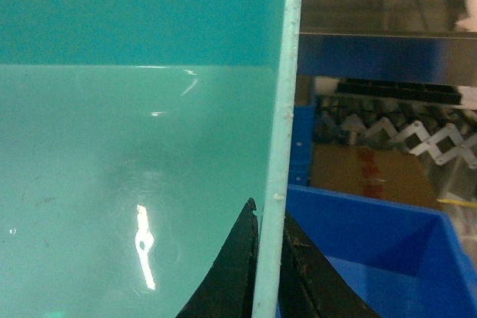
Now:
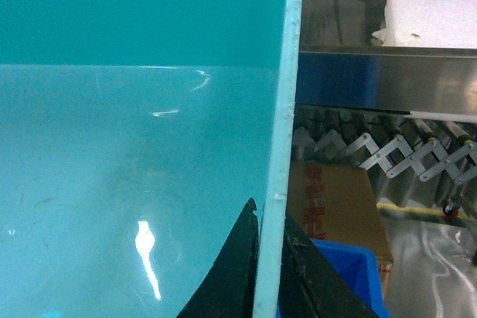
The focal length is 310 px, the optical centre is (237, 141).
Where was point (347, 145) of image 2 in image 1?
[398, 132]
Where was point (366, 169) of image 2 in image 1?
[416, 155]
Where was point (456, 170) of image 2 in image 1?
out of view
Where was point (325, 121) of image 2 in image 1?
[375, 109]
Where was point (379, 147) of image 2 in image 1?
[430, 135]
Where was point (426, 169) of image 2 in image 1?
[476, 157]
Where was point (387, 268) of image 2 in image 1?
hidden
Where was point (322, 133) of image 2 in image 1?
[374, 120]
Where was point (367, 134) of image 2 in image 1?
[418, 122]
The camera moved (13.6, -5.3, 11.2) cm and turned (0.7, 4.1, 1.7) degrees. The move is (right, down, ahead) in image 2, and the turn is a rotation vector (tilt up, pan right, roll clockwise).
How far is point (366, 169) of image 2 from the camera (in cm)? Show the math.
In image 1: (416, 155)
Lens distortion: small
Without the rotation = (416, 155) rotated by (-0.7, -4.1, -1.7) degrees = (388, 153)
Parallax in x = 388 - 366 = 22 px
Pixels from centre = 388 - 237 = 151 px
Depth = (focal length · move right - pixels from centre · move ahead) / parallax = (310 · 13.6 - 151 · 11.2) / 22 = (4216 - 1691.2) / 22 = 2524.8 / 22 = 114.8 cm
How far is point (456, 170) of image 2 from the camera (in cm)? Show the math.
In image 1: out of view, so can't triangulate
Estimated depth ≈ 106.0 cm
